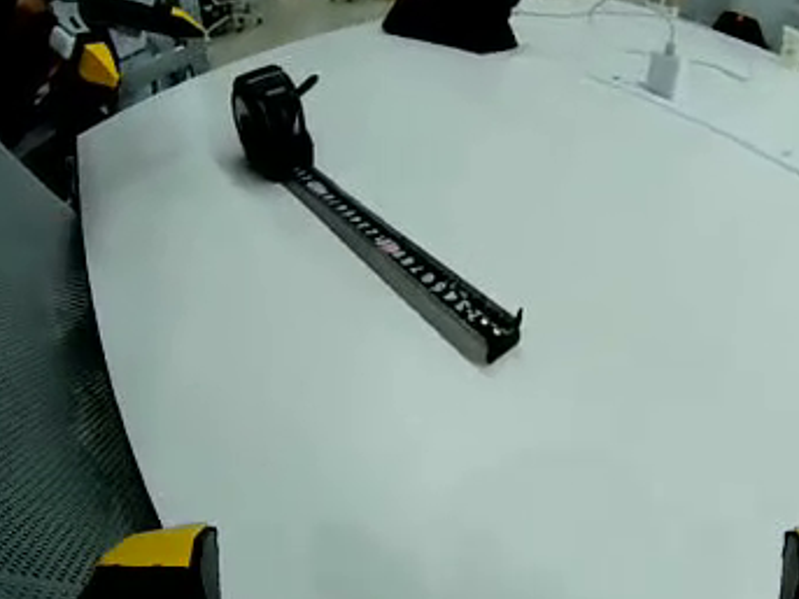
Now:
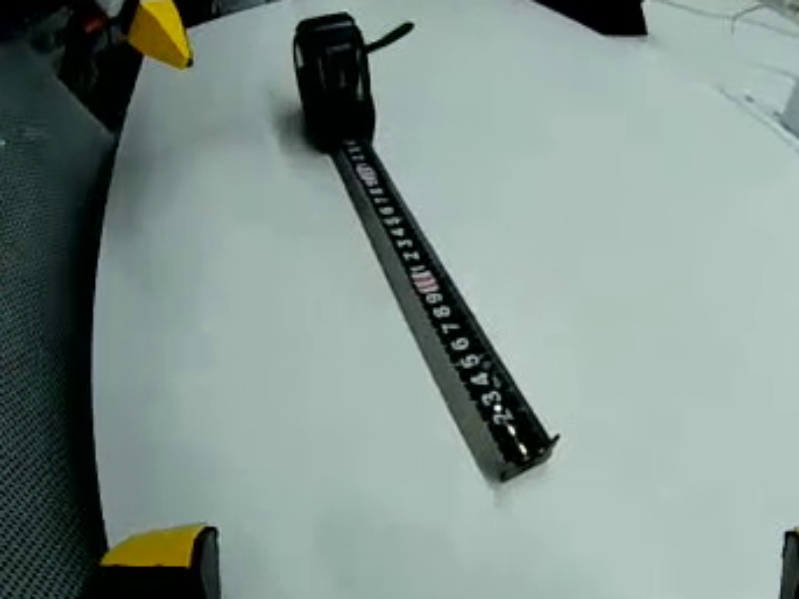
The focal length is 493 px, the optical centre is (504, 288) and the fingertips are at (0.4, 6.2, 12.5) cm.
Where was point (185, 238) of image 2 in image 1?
[167, 263]
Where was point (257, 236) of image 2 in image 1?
[229, 254]
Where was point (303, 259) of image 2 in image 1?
[276, 268]
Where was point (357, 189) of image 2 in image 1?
[312, 201]
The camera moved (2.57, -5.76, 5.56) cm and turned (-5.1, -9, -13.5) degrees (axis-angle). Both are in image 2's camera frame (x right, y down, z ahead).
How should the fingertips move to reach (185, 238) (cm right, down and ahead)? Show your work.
In image 1: (167, 263)
Lens distortion: large, but it has little effect on this depth
Without the rotation = (167, 263) rotated by (5.1, 9, 13.5) degrees = (284, 159)
Parallax in x = 284 - 185 = 99 px
Pixels from centre = 284 - 504 = -220 px
Depth = (focal length × move right - pixels from centre × move ahead) / parallax = (493 × 2.57 - (-220) × 5.56) / 99 = (1267.01 - (-1223.2)) / 99 = 2490.21 / 99 = 25.2 cm
Right of the camera ≈ -19.3 cm
Down from the camera ≈ -3.0 cm
From the fingertips = (right, down, depth) - fingertips = (-19.3, -3.0, 25.2) - (0.4, 6.2, 12.5) = (-19.7, -9.2, 12.7) cm
Between the fingers? no
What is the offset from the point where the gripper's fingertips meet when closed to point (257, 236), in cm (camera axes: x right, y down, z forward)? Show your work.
In image 1: (229, 254)
Lens distortion: large, but it has little effect on this depth
Without the rotation = (229, 254) rotated by (5.1, 9, 13.5) degrees = (338, 162)
Parallax in x = 338 - 257 = 81 px
Pixels from centre = 338 - 504 = -166 px
Depth = (focal length × move right - pixels from centre × move ahead) / parallax = (493 × 2.57 - (-166) × 5.56) / 81 = (1267.01 - (-922.96)) / 81 = 2189.97 / 81 = 27.0 cm
Right of the camera ≈ -14.9 cm
Down from the camera ≈ -3.1 cm
From the fingertips = (right, down, depth) - fingertips = (-14.9, -3.1, 27.0) - (0.4, 6.2, 12.5) = (-15.3, -9.3, 14.5) cm
Between the fingers? no
